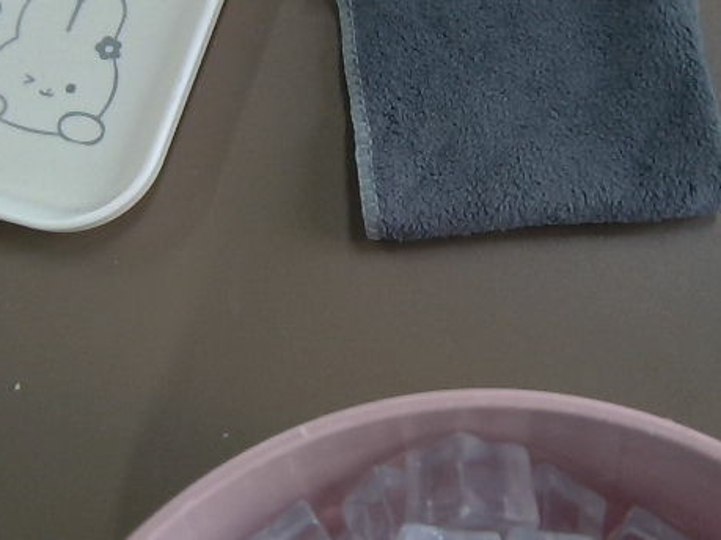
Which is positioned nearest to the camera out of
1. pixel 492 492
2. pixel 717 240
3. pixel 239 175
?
pixel 492 492

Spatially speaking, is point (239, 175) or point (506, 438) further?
point (239, 175)

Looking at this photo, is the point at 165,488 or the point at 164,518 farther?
the point at 165,488

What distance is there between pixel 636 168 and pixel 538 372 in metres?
0.075

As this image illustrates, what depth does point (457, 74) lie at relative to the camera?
25.5 cm

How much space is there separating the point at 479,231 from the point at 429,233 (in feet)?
0.057

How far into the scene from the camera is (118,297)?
26.0 cm

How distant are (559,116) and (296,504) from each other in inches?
6.12

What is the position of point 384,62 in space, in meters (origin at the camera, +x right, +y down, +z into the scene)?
(0.008, -0.074, 0.259)

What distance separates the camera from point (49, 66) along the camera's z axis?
0.284m

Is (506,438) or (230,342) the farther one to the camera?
(230,342)

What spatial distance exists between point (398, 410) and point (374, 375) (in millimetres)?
73

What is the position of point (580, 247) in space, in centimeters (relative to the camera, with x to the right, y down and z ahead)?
(7.5, -0.8, 24.5)

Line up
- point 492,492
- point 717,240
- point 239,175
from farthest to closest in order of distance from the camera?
1. point 239,175
2. point 717,240
3. point 492,492

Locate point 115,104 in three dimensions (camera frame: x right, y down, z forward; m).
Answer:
(-0.092, -0.062, 0.276)

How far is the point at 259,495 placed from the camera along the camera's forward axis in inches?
6.75

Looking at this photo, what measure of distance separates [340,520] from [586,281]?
12.0cm

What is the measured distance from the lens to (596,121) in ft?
0.803

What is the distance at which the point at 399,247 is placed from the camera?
9.94 inches

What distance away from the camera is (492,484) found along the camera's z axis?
16.7 centimetres

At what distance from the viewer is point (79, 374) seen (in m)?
0.255

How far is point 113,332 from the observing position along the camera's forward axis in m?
0.257

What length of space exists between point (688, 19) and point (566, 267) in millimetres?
96
